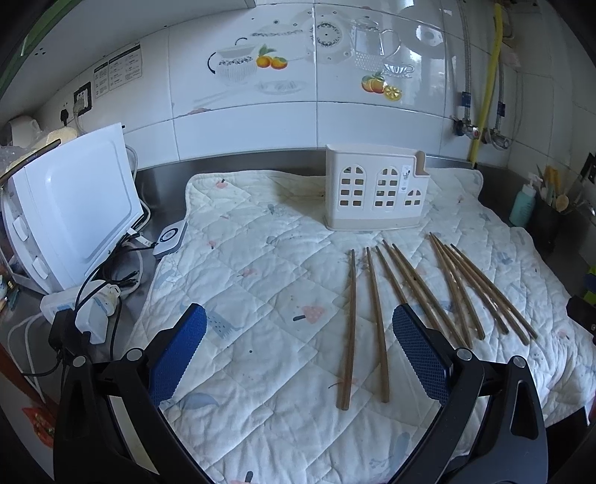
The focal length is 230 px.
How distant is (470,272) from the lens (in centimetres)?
29.5

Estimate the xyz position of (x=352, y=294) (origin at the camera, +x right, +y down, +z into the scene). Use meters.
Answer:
(0.066, 0.068, 0.280)

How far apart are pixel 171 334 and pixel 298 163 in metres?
0.462

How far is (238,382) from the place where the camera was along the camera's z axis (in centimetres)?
18.7

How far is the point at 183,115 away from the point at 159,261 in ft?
1.091

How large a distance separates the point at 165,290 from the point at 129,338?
0.301ft

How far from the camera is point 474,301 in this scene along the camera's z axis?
0.813 feet

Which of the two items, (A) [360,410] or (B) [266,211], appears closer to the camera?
(A) [360,410]

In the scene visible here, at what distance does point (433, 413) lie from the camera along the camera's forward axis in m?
0.144

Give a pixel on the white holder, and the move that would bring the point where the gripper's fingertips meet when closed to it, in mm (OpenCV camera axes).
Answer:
[374,190], offset (125, -119, 234)

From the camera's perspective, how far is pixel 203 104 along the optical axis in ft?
1.347

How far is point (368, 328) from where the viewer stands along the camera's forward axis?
0.238m

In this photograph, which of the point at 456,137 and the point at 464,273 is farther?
the point at 456,137

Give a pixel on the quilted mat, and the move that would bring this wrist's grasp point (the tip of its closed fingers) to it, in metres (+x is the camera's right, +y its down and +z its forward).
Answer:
(261, 268), offset (-0.056, 0.005, 0.197)

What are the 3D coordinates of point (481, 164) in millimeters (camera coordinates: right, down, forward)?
(530, -222, 489)

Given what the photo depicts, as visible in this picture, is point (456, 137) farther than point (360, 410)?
Yes

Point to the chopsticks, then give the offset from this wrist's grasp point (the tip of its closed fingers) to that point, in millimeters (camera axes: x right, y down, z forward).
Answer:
[417,294], offset (155, 37, 139)

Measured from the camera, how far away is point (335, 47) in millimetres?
357

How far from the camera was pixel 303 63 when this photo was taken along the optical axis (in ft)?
1.243

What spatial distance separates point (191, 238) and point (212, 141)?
0.770 feet
